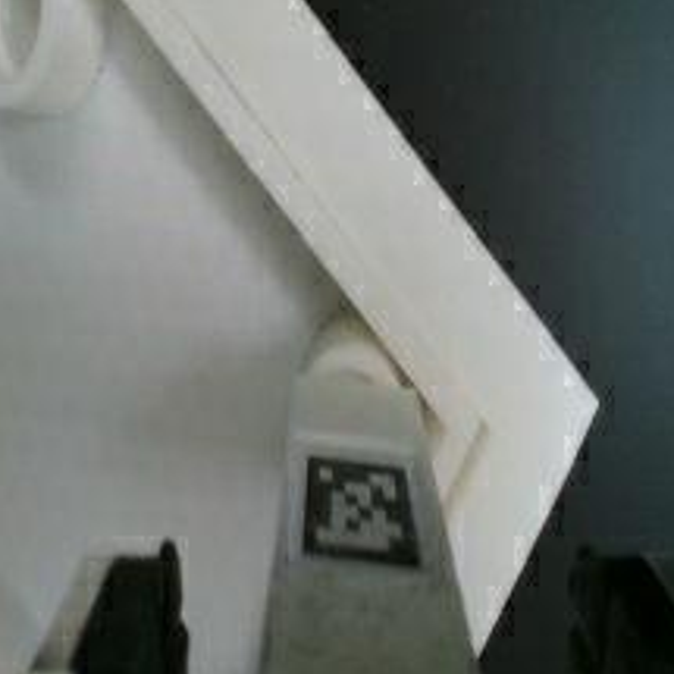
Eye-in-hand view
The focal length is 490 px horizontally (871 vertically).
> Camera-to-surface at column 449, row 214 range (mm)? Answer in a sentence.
The depth at the surface at column 449, row 214 is 124 mm.
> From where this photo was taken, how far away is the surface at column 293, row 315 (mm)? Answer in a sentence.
The surface at column 293, row 315 is at a depth of 155 mm.
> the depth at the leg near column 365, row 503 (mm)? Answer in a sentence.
Seen from the camera, the leg near column 365, row 503 lies at a depth of 78 mm.
